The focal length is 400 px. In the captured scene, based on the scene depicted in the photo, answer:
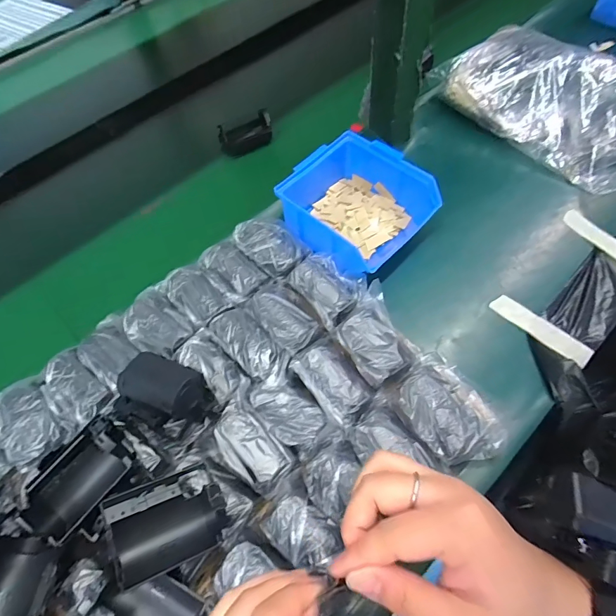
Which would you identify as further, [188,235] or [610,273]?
[188,235]

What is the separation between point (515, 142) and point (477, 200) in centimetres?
9.9

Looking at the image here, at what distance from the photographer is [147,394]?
31.2 cm

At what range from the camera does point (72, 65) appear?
31.87 inches

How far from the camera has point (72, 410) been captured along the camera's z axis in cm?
33.6

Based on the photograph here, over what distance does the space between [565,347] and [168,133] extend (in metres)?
0.647

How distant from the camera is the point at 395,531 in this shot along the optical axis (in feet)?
0.653

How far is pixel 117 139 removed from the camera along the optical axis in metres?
0.635

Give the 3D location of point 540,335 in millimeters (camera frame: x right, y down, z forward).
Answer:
(227, 26, 395)

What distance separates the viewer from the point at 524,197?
48.5 centimetres

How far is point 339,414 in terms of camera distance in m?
0.327

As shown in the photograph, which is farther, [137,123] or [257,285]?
[137,123]

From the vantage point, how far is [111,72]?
0.857 meters

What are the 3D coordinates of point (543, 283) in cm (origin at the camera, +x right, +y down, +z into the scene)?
(24.8, -2.6, 42.5)

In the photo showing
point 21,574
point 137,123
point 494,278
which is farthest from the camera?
point 137,123

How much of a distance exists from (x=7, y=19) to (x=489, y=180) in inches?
39.90

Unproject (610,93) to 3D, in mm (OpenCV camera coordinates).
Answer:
(362, -256, 483)

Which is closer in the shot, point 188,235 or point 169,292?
point 169,292

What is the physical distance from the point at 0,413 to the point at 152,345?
12.9cm

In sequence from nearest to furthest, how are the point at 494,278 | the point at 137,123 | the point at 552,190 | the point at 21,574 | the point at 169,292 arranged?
the point at 21,574, the point at 169,292, the point at 494,278, the point at 552,190, the point at 137,123

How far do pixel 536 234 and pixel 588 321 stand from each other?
0.382ft

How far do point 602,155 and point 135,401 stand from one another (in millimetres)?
568

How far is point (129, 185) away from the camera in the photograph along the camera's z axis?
0.683 metres
